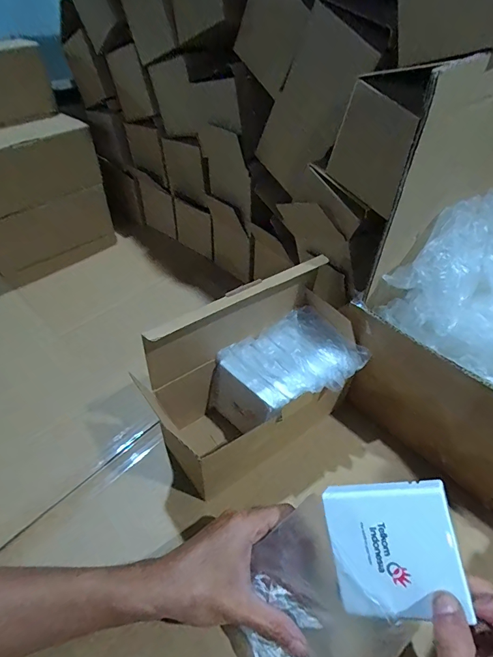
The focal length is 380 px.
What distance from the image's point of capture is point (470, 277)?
37.1 cm

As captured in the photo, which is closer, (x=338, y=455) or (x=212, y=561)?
(x=212, y=561)

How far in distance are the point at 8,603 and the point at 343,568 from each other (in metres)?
0.250

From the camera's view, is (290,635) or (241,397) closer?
(290,635)

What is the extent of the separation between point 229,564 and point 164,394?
0.556ft

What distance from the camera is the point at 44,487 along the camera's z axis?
403mm

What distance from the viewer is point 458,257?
1.205 feet

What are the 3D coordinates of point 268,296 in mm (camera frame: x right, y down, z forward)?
(23, -33, 395)

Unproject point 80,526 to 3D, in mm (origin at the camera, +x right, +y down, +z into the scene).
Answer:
(-167, 200, 382)

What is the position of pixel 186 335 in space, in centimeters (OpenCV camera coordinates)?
(-5.7, 0.7, 36.0)

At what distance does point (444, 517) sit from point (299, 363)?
0.190 metres

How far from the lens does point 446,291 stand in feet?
1.183

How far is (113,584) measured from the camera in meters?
0.292

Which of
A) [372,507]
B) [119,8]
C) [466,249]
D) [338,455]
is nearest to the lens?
[372,507]

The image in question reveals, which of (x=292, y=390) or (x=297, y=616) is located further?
(x=292, y=390)

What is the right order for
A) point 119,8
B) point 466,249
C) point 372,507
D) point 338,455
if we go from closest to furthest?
1. point 372,507
2. point 466,249
3. point 338,455
4. point 119,8

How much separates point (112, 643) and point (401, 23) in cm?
56.9

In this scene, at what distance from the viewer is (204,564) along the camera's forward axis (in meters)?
0.300

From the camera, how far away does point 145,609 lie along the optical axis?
0.283m

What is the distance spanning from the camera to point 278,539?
1.062 ft

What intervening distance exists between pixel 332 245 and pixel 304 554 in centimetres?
40.0

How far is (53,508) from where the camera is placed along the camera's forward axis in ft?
1.281

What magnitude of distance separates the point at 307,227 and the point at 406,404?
0.861 feet
